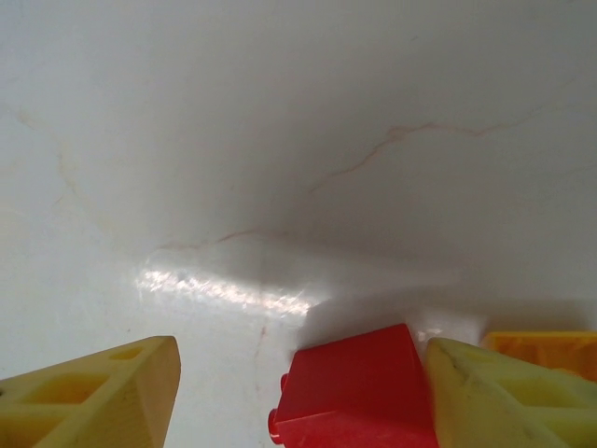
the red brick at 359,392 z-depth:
97 mm.
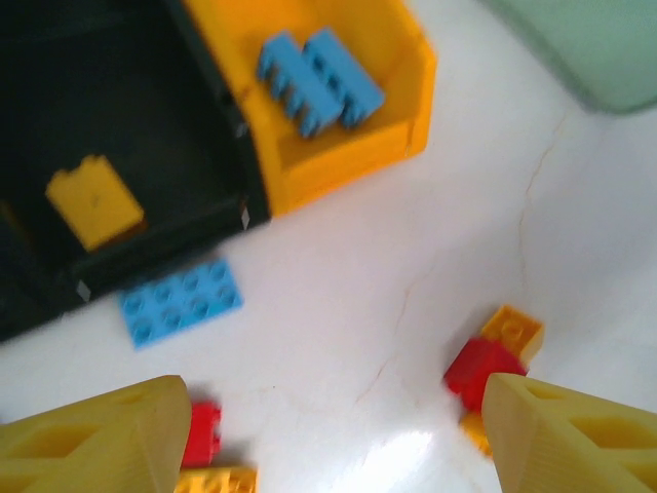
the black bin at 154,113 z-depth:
259 mm.
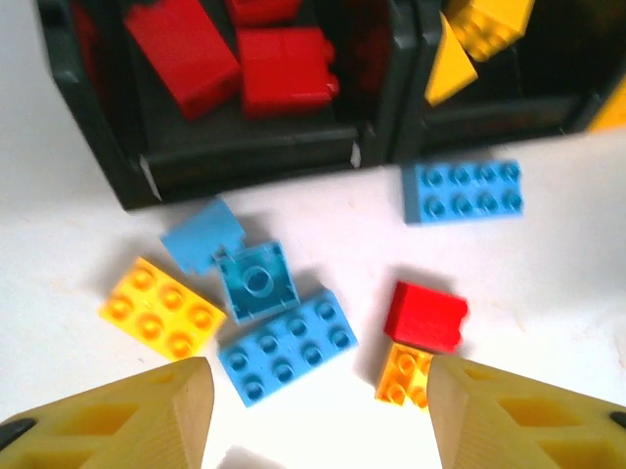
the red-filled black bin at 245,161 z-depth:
164 mm.
